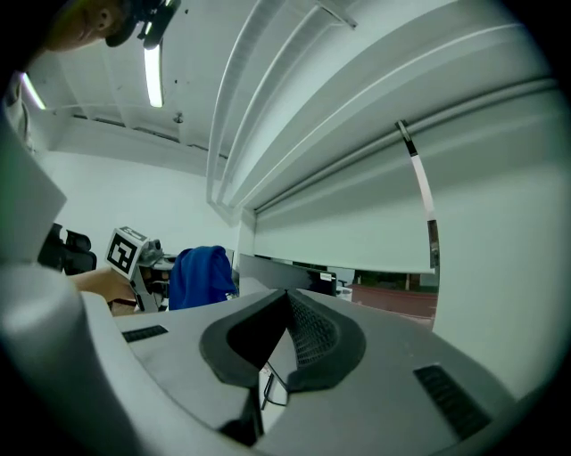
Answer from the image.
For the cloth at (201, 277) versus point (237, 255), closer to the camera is the cloth at (201, 277).
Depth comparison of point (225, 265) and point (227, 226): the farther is point (227, 226).
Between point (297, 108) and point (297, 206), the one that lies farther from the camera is point (297, 206).
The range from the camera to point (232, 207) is 2.6 metres.
